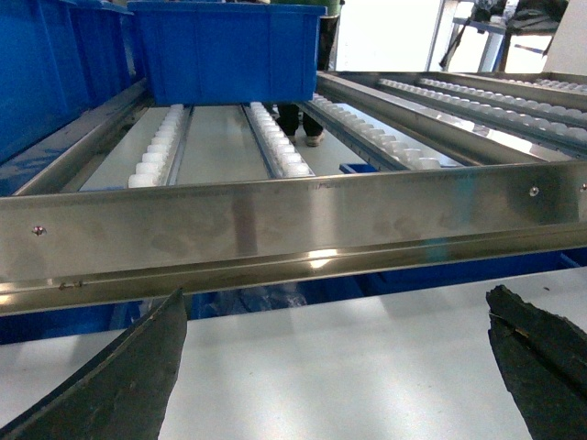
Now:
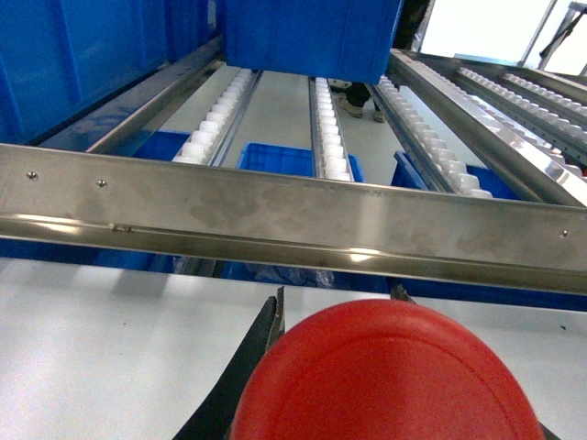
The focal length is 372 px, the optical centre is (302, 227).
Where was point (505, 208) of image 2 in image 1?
[477, 175]
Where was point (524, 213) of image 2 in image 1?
[496, 177]
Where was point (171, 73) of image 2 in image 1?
[99, 114]
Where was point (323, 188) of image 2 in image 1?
[295, 188]
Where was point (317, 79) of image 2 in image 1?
[252, 103]
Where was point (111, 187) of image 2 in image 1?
[51, 233]
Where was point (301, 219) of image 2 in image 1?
[278, 227]
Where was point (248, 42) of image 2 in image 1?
[173, 78]
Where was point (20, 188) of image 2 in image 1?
out of view
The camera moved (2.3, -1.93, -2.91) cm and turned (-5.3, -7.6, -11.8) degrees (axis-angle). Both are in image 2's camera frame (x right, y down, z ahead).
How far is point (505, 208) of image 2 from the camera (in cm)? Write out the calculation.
Match in image 1: (477, 175)
Lens distortion: small
Without the rotation = (477, 175) rotated by (5.3, 7.6, 11.8) degrees = (556, 180)
Disparity in x = 556 − 505 = 51 px
Pixels from centre = 556 − 302 = 254 px
Depth = (focal length × move right − pixels from centre × move ahead) ÷ disparity = (372 × 2.3 − 254 × (-2.91)) ÷ 51 = (855.6 − (-739.14)) ÷ 51 = 1594.74 ÷ 51 = 31.3 cm
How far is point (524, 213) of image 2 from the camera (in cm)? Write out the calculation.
Match in image 1: (496, 177)
Lens distortion: small
Without the rotation = (496, 177) rotated by (5.3, 7.6, 11.8) degrees = (577, 186)
Disparity in x = 577 − 524 = 53 px
Pixels from centre = 577 − 302 = 275 px
Depth = (focal length × move right − pixels from centre × move ahead) ÷ disparity = (372 × 2.3 − 275 × (-2.91)) ÷ 53 = (855.6 − (-800.25)) ÷ 53 = 1655.85 ÷ 53 = 31.2 cm
